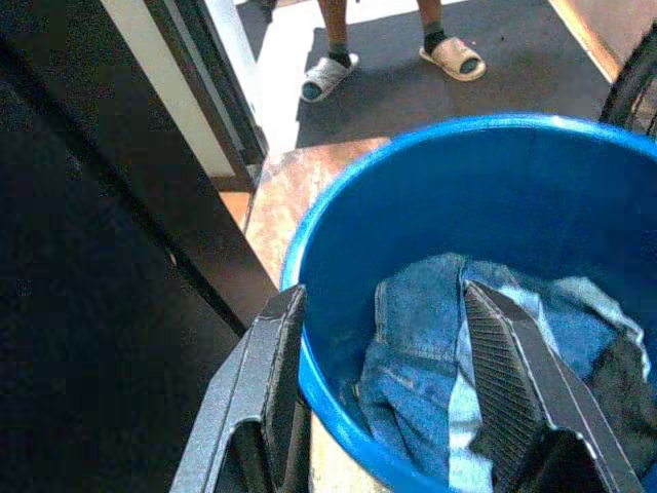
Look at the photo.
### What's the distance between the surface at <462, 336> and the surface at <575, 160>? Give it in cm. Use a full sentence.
Taking depth into account, the surface at <462, 336> and the surface at <575, 160> are 17.1 cm apart.

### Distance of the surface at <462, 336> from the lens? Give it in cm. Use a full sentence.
The camera sees the surface at <462, 336> at a depth of 37.1 cm.

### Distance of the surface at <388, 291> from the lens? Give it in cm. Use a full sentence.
In this image, the depth of the surface at <388, 291> is roughly 42.1 cm.

